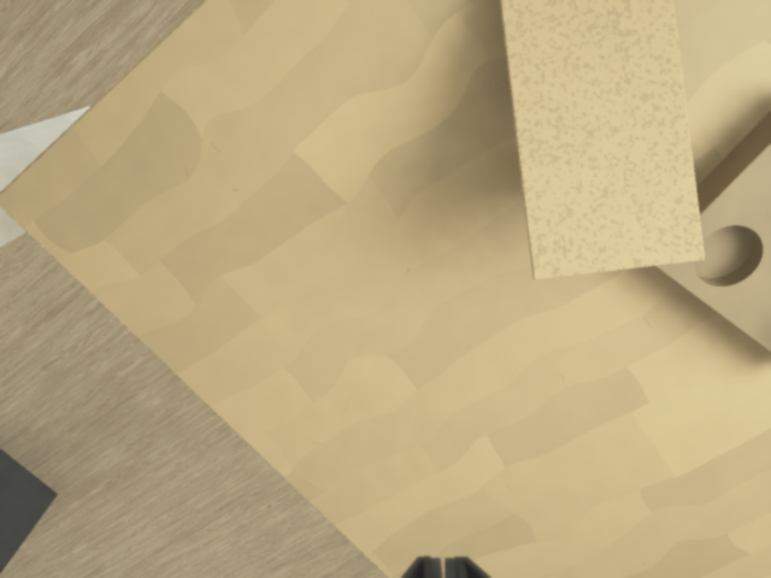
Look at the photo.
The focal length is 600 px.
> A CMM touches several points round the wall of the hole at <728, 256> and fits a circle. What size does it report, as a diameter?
~2 inches
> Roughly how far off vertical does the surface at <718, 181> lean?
~0°
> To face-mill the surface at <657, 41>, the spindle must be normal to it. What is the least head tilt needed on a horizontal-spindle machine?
~65°
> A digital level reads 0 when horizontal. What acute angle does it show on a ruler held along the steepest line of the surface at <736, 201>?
~0°
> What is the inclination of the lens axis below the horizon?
~65°
